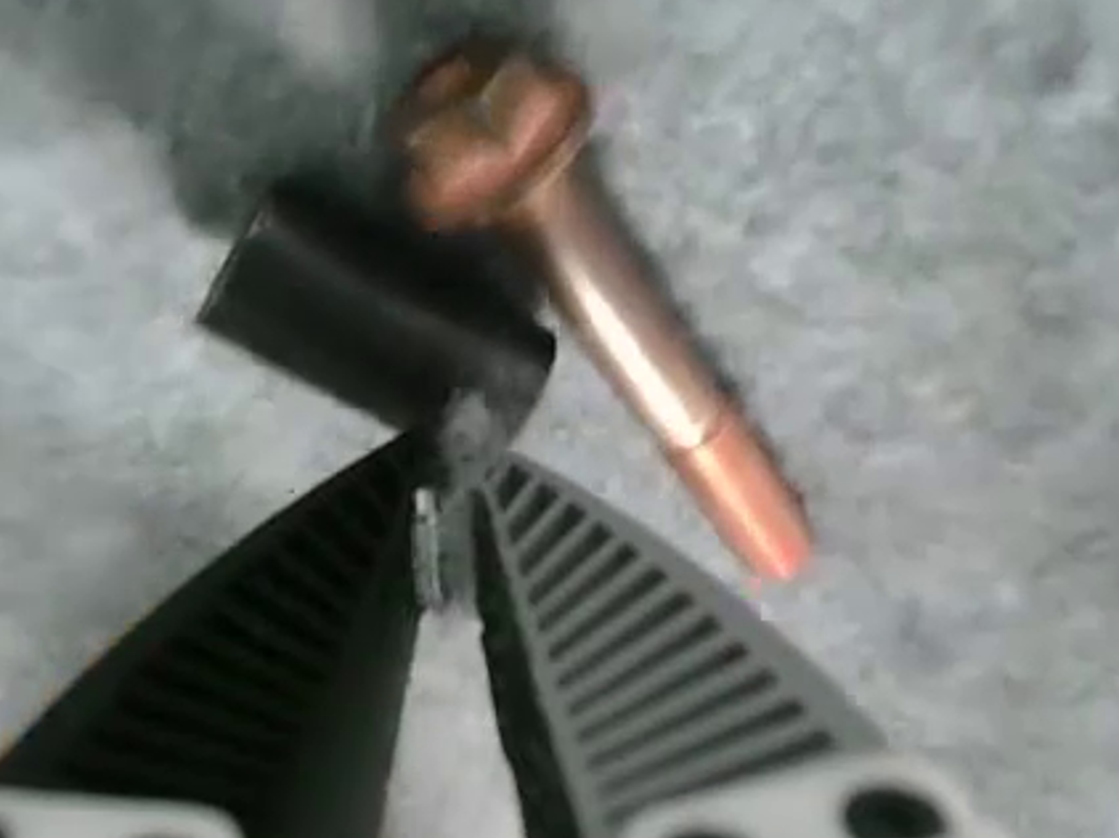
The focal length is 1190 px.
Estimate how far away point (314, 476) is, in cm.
14.6
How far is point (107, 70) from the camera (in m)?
0.12
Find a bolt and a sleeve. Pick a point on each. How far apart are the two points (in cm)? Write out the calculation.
Bolt: at (587, 282), depth ≈ 11.8 cm
Sleeve: at (369, 322), depth ≈ 11.9 cm
Offset across the image ≈ 2.2 cm
Depth offset = 11.9 − 11.8 = 0.1 cm
Total distance = √(offset across the image² + depth offset²) = √(2.2² + 0.1²) = 2.2 cm
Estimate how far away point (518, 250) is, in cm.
11.9
